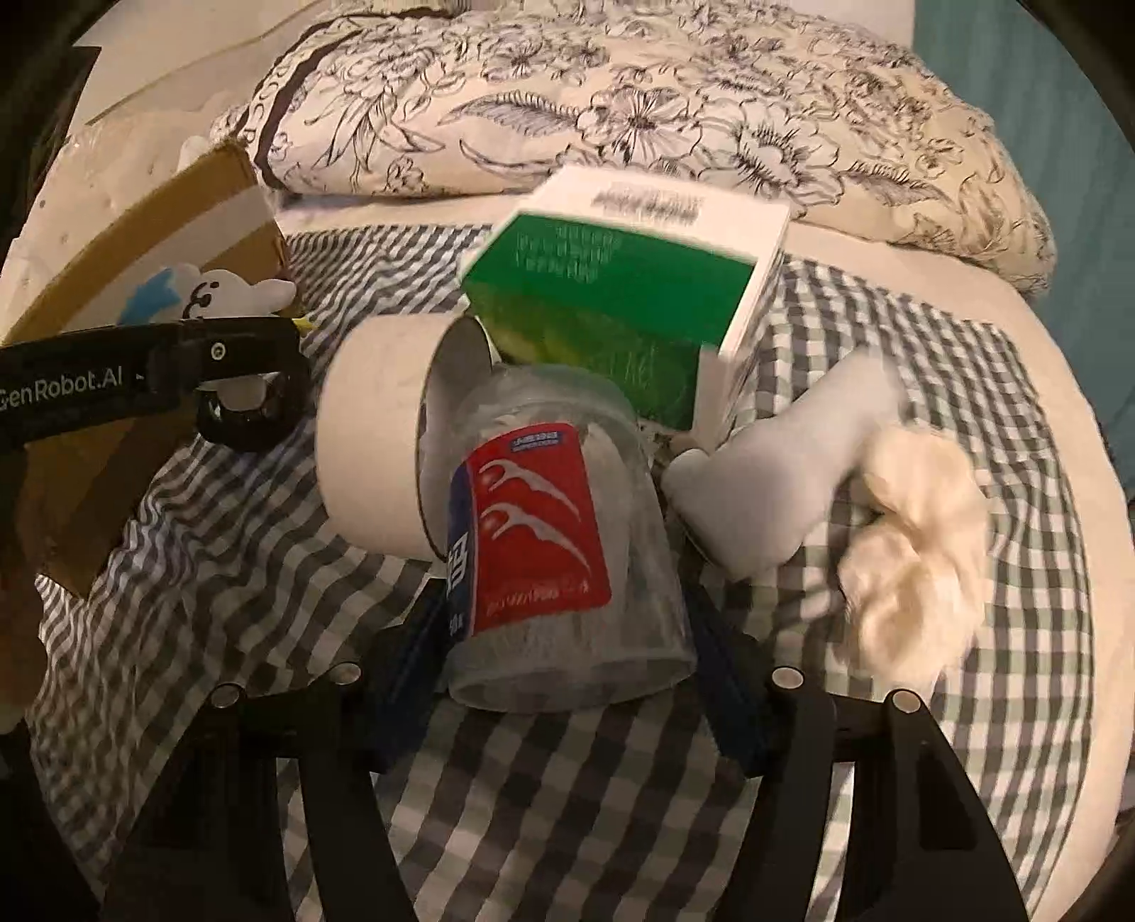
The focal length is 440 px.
Not the length, the width: how wide is the red label?
A. 37 mm B. 26 mm
B
I'd like the distance from the camera to the box at column 640, row 279.
A. 113 mm B. 78 mm
A
